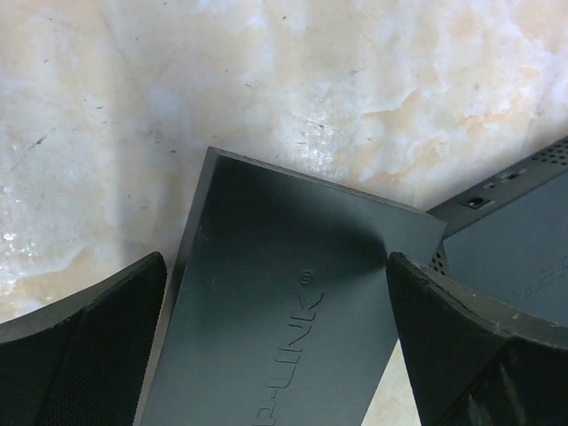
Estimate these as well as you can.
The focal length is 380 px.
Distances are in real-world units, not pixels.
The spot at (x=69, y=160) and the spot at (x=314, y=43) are 10.0 centimeters apart.
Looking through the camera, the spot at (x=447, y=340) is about 9.8 centimeters away.
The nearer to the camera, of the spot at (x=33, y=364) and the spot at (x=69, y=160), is the spot at (x=33, y=364).
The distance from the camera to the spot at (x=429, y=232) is 15.7 centimeters.
